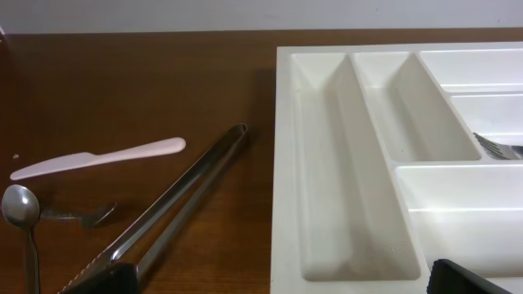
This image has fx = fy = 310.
- My fingers vs the fork near 503,152: how far apart, left to right (cm)? Return JSON. Positive means right.
- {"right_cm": 23.1}
- Need the left-right offset of the metal spoon near 20,207 wrt the fingertips. Report lengths in cm. Return JSON. Use signs: + is right.
- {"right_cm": -23.2}
- Moving forward 30 cm along where it's aimed, does the hand stay short of the metal spoon near 20,207? Return JSON.
- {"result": false}
